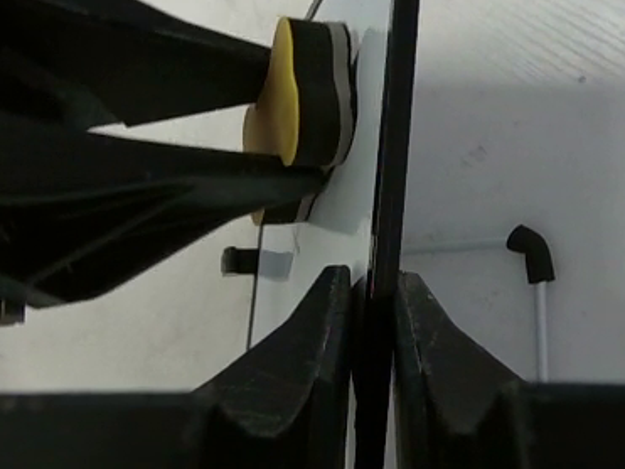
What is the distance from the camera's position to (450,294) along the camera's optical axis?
0.292 m

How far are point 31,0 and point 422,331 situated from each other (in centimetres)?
11.8

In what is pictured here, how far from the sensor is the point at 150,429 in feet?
0.113

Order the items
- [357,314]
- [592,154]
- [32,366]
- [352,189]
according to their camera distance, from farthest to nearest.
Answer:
[32,366] > [592,154] > [352,189] > [357,314]

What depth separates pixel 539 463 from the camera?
0.102 feet

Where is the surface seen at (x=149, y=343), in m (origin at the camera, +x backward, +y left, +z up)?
(-0.436, 0.102, -0.068)

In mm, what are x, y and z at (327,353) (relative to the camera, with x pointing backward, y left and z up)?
(-95, -2, -17)

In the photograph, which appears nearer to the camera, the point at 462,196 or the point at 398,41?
the point at 398,41

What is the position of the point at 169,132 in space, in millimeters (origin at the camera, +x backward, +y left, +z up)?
(-436, 92, 66)

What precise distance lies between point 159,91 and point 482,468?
6.52 inches

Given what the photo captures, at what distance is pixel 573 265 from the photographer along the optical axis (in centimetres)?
25.6

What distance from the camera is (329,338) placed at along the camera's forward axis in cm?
10.1

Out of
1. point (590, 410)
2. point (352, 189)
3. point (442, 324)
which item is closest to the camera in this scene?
point (590, 410)

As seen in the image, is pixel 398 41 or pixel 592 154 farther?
pixel 592 154

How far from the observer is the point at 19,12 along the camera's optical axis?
155 mm

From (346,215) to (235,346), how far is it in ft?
0.777

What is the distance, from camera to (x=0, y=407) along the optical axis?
36mm

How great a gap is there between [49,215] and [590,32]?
211 mm

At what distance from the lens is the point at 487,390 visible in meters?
0.079

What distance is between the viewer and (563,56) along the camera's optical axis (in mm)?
261

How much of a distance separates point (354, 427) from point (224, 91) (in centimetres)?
10.4

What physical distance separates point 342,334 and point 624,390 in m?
0.076

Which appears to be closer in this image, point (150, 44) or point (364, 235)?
point (364, 235)
